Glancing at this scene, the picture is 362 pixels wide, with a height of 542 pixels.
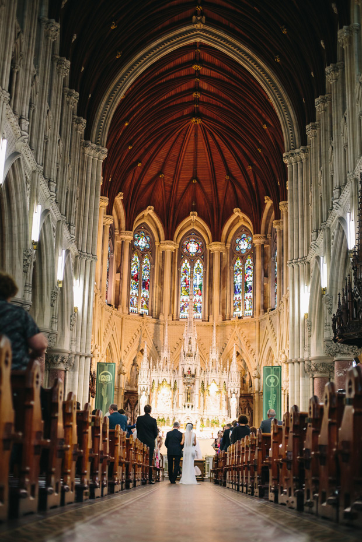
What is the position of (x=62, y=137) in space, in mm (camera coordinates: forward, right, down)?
(22000, -4035, -4551)

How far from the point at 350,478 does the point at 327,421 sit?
34.0 inches

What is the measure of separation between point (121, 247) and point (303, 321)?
50.5ft

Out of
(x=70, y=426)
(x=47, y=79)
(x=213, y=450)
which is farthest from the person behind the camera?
(x=213, y=450)

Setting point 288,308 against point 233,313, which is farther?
point 233,313

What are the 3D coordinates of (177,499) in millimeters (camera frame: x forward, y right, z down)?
(9562, -56, 3383)

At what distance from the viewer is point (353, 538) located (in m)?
4.48

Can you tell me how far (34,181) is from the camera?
17219 mm

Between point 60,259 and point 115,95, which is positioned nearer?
point 60,259

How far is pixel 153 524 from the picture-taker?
5602 millimetres

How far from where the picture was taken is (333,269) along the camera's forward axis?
20484mm

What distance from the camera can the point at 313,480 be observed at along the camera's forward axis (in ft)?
22.4

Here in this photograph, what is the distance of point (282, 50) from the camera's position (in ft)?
85.6

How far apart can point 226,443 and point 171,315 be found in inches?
736

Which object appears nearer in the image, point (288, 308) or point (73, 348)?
point (73, 348)

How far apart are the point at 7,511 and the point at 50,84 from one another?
17672mm

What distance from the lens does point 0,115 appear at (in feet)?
43.4

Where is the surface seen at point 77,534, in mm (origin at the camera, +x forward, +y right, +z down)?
(4566, -726, 1862)

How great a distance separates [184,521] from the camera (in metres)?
6.05

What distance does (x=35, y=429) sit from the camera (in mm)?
5457

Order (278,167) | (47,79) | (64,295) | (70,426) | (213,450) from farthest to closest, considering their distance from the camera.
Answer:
(278,167)
(213,450)
(64,295)
(47,79)
(70,426)

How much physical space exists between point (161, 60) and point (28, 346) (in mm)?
27273

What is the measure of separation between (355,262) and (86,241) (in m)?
14.7
